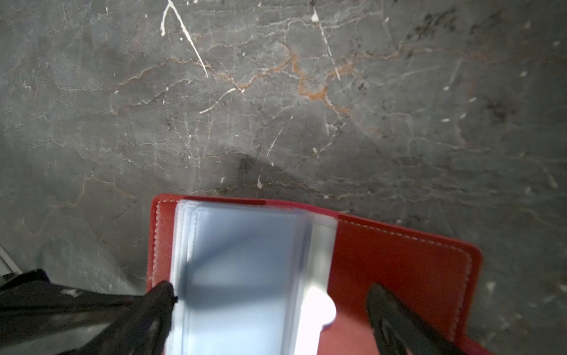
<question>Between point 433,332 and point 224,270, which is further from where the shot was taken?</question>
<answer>Point 224,270</answer>
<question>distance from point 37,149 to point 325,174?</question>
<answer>Approx. 339 millimetres</answer>
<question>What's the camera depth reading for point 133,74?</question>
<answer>Approx. 168 millimetres</answer>
